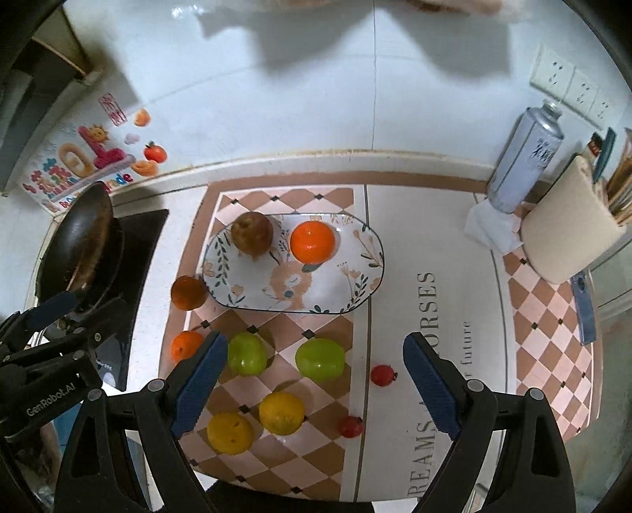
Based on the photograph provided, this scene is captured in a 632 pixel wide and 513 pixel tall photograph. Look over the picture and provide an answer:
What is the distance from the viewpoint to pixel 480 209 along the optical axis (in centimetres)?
36.9

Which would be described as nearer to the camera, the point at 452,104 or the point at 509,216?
the point at 452,104

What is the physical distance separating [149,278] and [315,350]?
0.36 m

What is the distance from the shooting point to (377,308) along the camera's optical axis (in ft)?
1.10

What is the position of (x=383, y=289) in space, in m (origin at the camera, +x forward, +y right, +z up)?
(0.347, 0.102, -0.031)

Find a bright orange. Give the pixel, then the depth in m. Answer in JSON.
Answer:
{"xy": [312, 242], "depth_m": 0.330}

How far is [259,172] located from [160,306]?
32.7 cm

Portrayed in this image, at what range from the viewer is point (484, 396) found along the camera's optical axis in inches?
2.37

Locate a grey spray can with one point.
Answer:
[523, 158]

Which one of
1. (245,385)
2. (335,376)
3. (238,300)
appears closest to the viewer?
(335,376)

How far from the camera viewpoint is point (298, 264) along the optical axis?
372 millimetres

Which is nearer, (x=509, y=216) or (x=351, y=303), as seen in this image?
(x=351, y=303)

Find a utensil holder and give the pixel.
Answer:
(568, 225)

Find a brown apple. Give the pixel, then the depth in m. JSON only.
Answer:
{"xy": [252, 233], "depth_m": 0.340}

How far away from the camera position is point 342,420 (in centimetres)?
27.6

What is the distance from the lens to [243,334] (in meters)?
0.31

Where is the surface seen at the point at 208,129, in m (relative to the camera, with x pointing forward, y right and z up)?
(0.367, -0.194, 0.255)

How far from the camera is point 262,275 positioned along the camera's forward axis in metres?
0.37

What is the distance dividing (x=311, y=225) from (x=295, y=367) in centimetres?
19.9

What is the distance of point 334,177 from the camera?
1.461 ft

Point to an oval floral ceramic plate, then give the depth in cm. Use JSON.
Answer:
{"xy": [356, 292], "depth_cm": 33.7}

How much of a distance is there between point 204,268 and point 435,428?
16.75 inches
